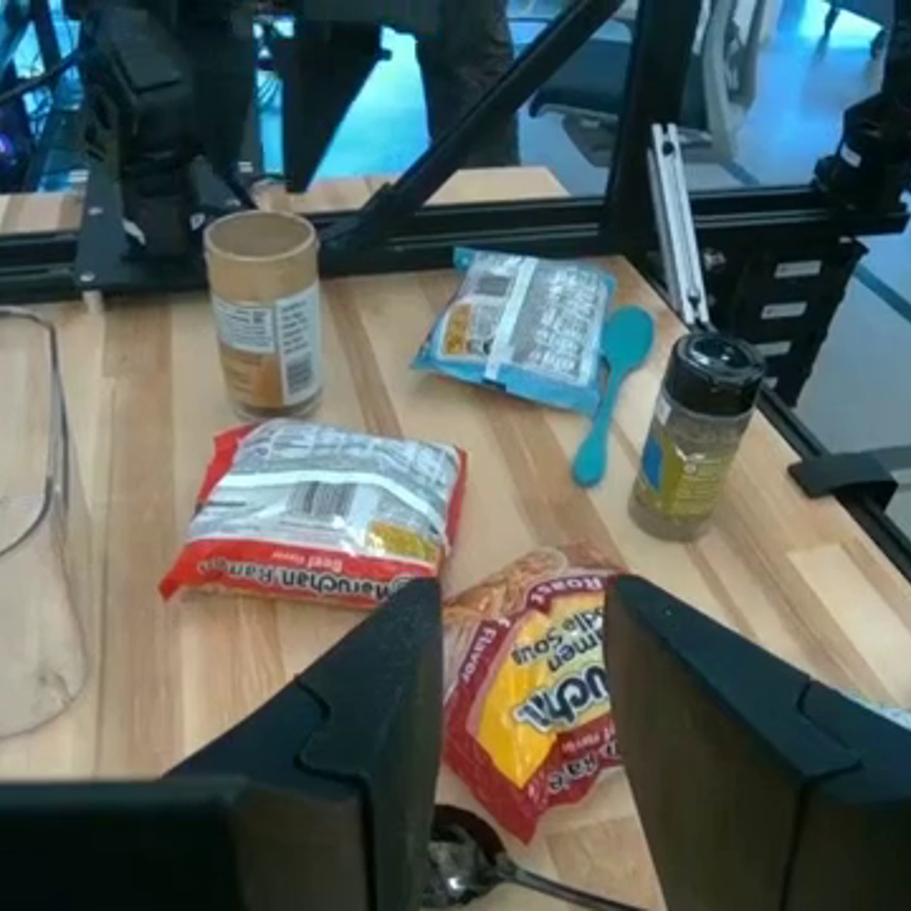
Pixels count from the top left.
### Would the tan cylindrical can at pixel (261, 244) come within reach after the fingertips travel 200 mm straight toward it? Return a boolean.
false

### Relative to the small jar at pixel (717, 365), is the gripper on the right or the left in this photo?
left

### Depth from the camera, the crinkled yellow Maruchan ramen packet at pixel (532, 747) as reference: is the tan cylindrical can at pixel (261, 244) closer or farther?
farther

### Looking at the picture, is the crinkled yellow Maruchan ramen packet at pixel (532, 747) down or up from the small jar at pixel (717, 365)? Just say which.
down

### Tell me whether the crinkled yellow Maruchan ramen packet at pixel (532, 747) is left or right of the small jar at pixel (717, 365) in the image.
left

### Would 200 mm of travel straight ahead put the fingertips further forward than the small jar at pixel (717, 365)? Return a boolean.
false

